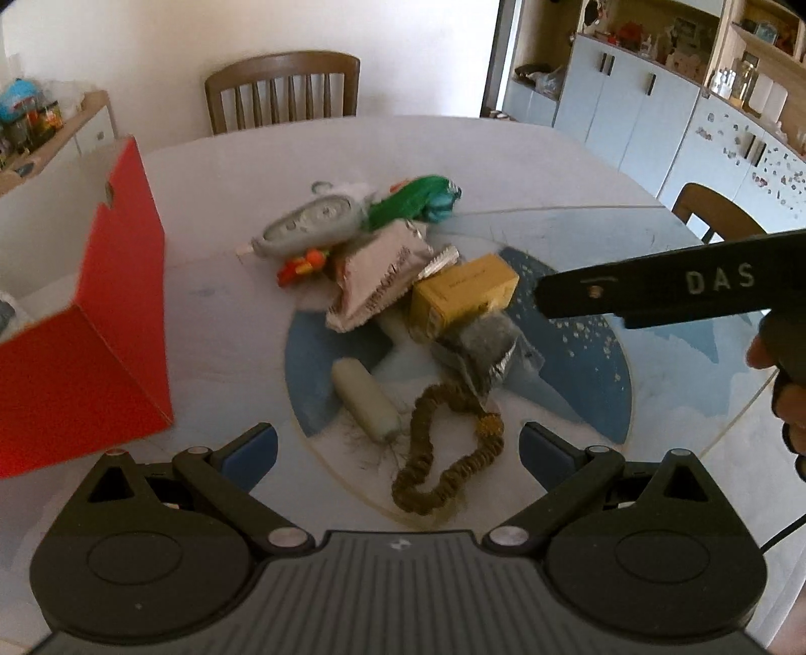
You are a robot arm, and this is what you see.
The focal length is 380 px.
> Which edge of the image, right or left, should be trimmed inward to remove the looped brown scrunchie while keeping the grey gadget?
right
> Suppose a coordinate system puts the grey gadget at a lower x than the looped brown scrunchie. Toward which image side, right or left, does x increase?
right
